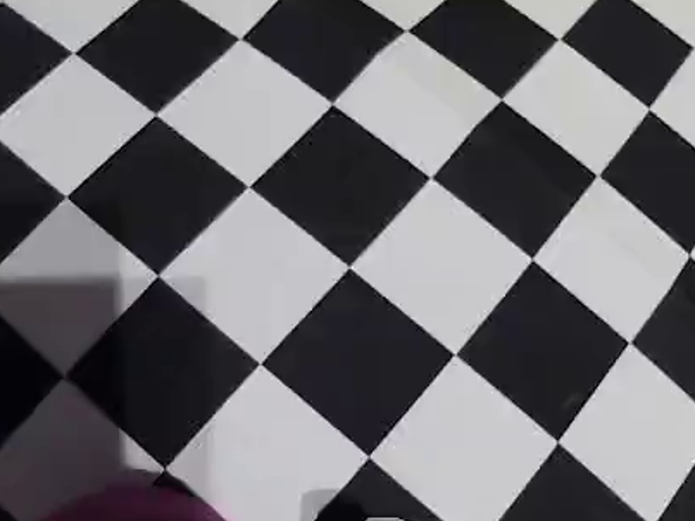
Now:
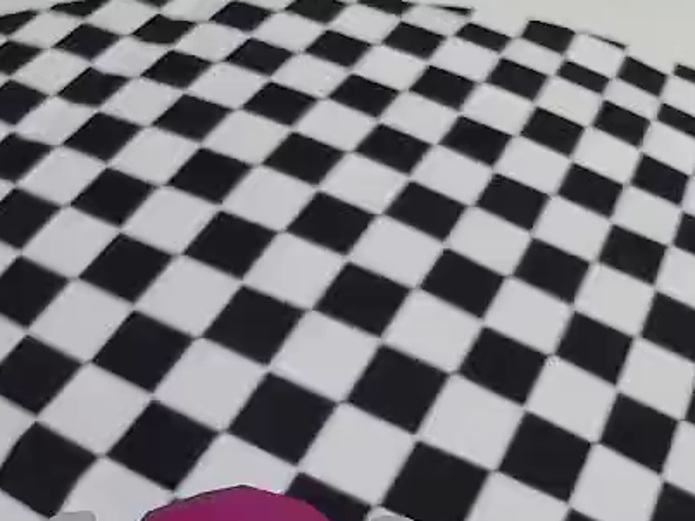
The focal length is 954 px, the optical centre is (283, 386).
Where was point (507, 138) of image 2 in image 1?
out of view
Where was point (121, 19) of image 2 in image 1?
out of view
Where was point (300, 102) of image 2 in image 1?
out of view
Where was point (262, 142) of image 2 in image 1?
out of view
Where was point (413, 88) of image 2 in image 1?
out of view
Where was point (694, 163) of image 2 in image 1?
out of view
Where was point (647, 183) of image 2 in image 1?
out of view
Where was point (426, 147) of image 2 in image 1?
out of view
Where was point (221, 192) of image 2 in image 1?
out of view
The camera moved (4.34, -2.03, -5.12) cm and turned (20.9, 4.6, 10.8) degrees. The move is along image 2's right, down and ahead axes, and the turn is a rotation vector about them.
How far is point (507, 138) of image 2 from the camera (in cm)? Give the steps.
In image 1: out of view, so can't triangulate
Depth by eye ≈ 28.6 cm
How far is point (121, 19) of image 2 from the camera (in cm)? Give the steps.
In image 1: out of view, so can't triangulate
Depth by eye ≈ 32.2 cm
